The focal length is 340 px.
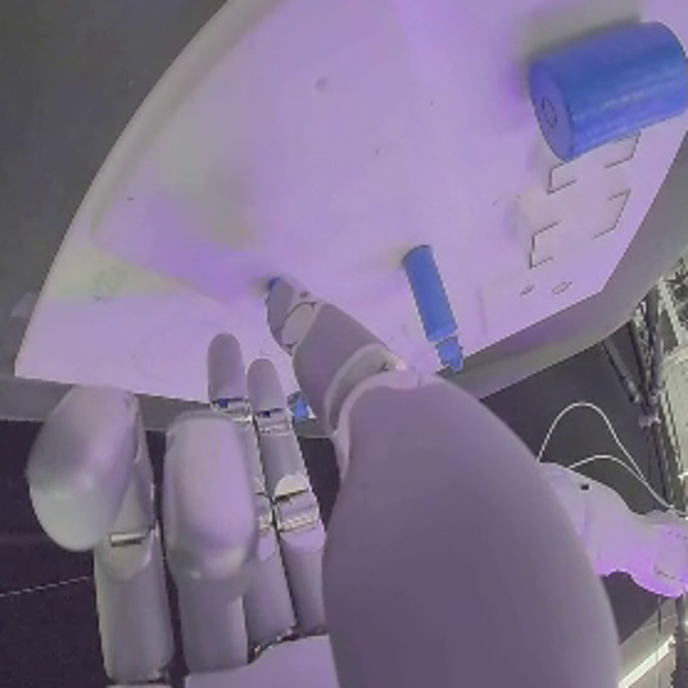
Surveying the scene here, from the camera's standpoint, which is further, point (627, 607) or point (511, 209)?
point (627, 607)

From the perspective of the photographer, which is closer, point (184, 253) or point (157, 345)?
point (184, 253)

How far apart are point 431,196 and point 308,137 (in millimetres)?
73

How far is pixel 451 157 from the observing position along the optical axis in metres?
0.141

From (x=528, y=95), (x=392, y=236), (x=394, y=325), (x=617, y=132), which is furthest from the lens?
(x=394, y=325)

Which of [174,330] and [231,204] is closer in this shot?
[231,204]

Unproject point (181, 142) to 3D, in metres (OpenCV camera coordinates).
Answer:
(-0.050, -0.052, 0.094)

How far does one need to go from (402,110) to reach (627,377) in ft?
2.861

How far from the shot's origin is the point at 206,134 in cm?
9.5

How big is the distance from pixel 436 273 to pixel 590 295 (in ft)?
1.076

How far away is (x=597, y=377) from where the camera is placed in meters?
0.693

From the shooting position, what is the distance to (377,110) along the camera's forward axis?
0.111 meters

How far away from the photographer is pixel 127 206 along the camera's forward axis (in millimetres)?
102

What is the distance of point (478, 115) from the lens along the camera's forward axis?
0.123 m

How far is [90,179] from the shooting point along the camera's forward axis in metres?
0.099

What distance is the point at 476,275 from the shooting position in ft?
0.778

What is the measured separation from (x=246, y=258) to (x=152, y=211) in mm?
46

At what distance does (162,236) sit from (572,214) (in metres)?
0.208

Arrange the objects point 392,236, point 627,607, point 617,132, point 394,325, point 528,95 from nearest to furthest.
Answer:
point 617,132 → point 528,95 → point 392,236 → point 394,325 → point 627,607

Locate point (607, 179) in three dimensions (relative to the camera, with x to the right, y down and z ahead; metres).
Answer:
(0.142, -0.082, 0.147)

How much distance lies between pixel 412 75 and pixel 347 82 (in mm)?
23

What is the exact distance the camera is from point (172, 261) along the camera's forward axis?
0.423 ft

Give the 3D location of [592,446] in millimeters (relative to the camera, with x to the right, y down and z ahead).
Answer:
(614, 174, 666)
